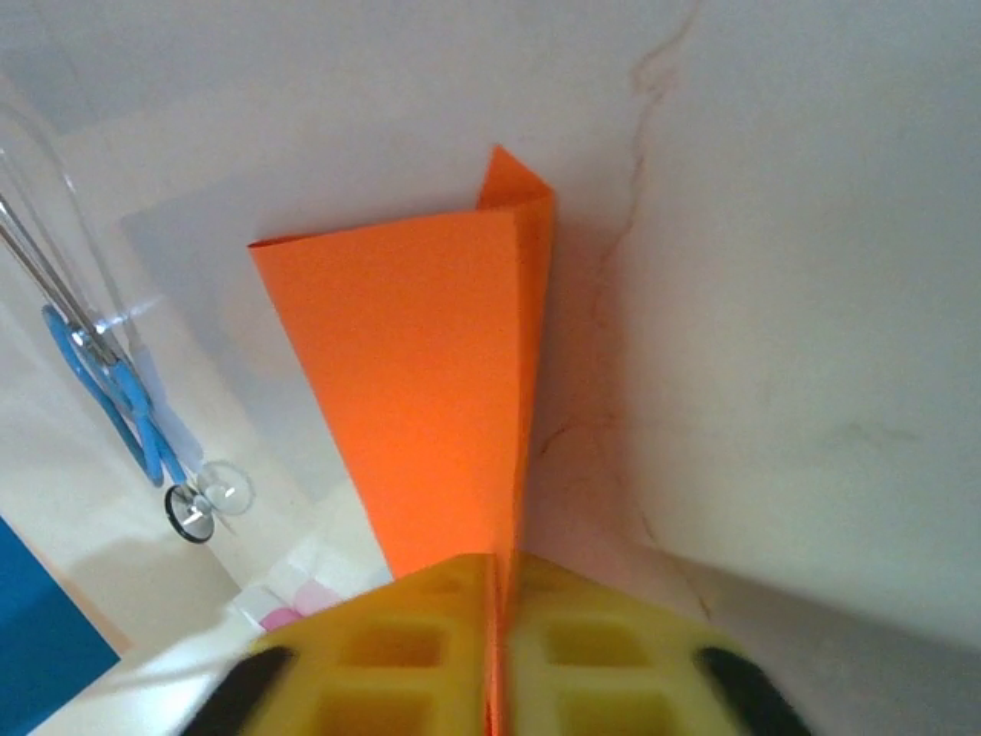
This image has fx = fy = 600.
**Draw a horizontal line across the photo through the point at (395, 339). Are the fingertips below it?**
Yes.

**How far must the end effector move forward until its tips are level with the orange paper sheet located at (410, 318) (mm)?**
About 19mm.

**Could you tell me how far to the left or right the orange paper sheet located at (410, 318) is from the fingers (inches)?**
Left by 0.5in.

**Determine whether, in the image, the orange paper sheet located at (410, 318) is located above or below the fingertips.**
Above.

